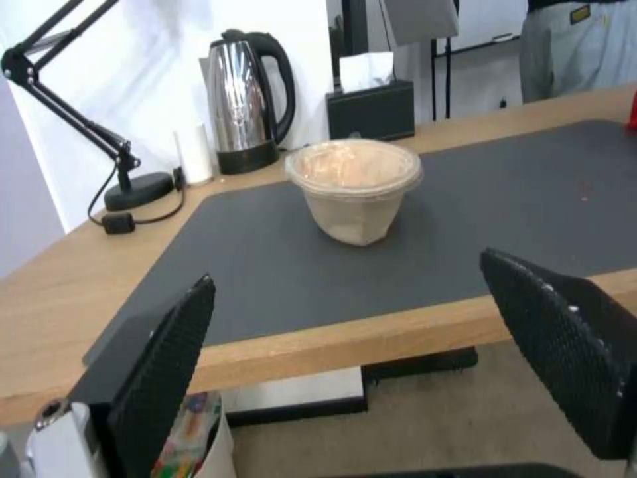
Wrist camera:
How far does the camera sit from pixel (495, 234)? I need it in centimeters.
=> About 34.0cm.
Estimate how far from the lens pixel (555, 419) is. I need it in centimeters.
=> About 97.7cm.
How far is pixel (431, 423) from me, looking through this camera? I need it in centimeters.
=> About 101.6cm.
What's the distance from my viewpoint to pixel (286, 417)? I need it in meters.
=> About 1.115m.
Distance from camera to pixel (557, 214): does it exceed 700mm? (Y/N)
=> N.
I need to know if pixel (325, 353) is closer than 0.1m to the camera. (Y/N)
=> N.
